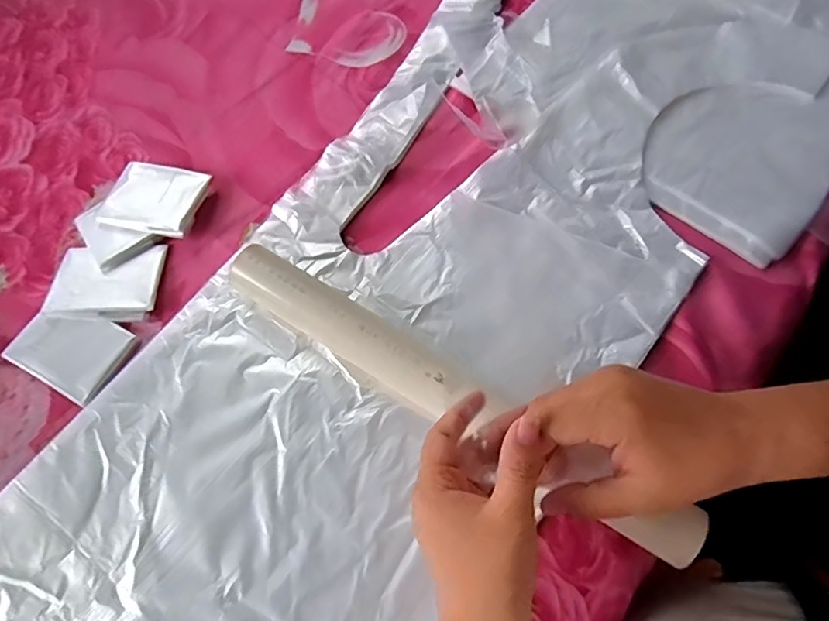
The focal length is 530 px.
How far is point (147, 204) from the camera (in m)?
0.450
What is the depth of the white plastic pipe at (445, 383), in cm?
36.9
